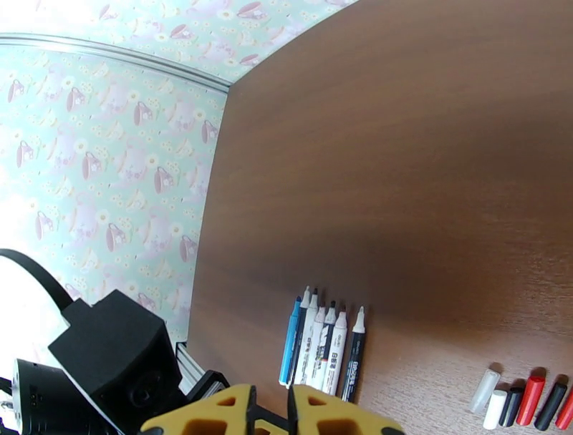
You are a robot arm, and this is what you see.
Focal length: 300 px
Determine the distance from the spot at pixel x=164, y=242 to the spot at pixel x=161, y=275. Answer in centimetres.
Answer:
8.3
Which lies at a shorter distance from the camera: the spot at pixel x=240, y=326 or the desk at x=430, y=144?
Answer:
desk at x=430, y=144
The spot at pixel x=287, y=246 is how far from the camera? Answer in centimetres.
Answer:
43.0
For this image, determine the depth of the spot at pixel x=71, y=144. Answer in centimetres.
Answer:
56.4
Which of the spot at pixel x=122, y=213 and the spot at pixel x=337, y=89 is the camera farther from?
Answer:
spot at pixel x=122, y=213
Give the 3D distance separating the desk at x=430, y=144 and the spot at pixel x=287, y=246. Answer in centimetres.
Answer:
24.3
For this image, determine the depth of the spot at pixel x=161, y=275. Answer in centimetres.
Answer:
72.0
What is the depth value of the spot at pixel x=164, y=242? Answer in centimetres.
Answer:
72.1
